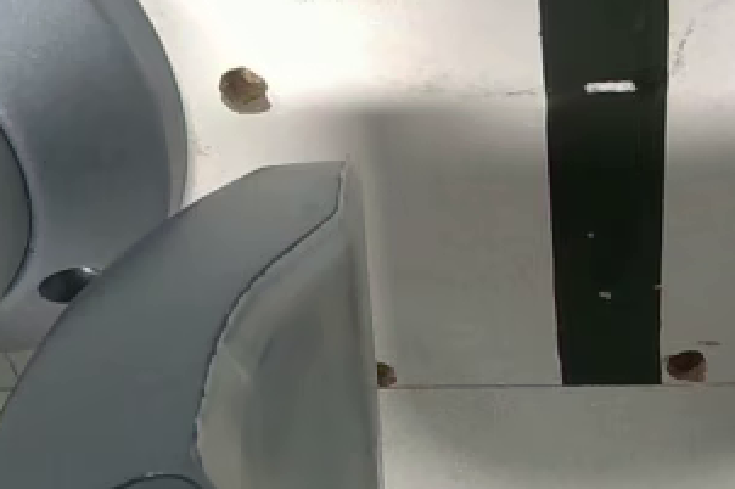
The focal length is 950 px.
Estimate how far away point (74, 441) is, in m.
0.079
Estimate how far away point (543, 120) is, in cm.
16.4
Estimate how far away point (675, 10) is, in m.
0.149
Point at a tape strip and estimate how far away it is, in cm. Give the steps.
Position in the image: (597, 42)
Edge pixels: (541, 30), (668, 30)
Apparent span = 668 - 541 = 127 px
True span ~ 2.0 cm
Distance from the camera = focal length * true span / apparent span = 950 * 2.0 / 127 = 15.0 cm
